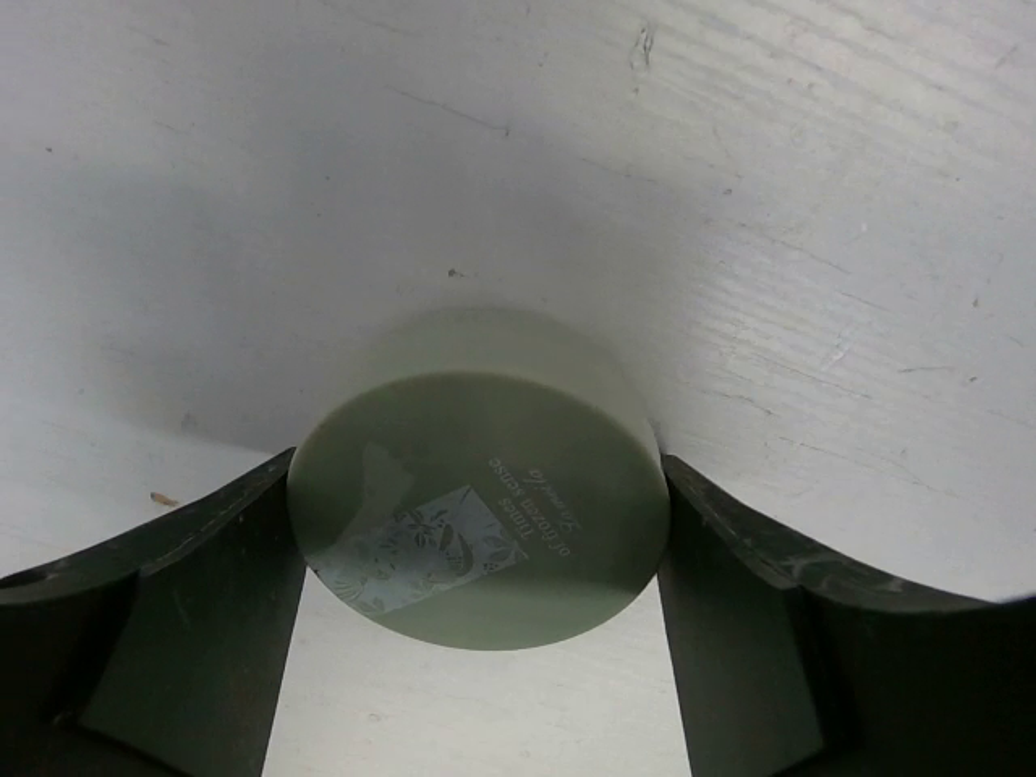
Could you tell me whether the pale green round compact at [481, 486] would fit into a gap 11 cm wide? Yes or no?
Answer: yes
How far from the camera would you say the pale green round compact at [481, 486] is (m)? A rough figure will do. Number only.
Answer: 0.12
